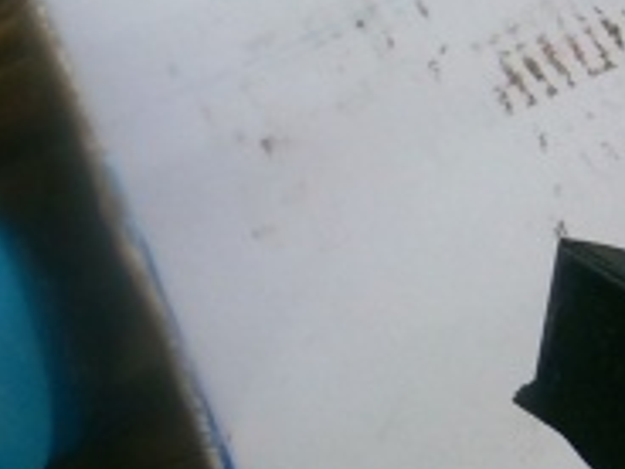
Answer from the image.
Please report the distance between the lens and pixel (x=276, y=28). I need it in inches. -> 14.1 inches
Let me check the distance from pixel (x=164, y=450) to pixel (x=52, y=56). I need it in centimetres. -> 20.5 centimetres
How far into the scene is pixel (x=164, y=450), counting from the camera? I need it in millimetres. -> 321 millimetres
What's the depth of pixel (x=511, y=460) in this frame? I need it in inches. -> 14.2 inches
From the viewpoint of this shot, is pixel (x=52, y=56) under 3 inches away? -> no
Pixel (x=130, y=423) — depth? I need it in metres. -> 0.319 metres
